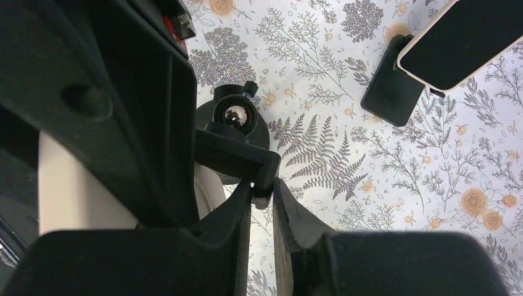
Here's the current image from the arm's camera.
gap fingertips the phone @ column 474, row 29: 26.6 cm
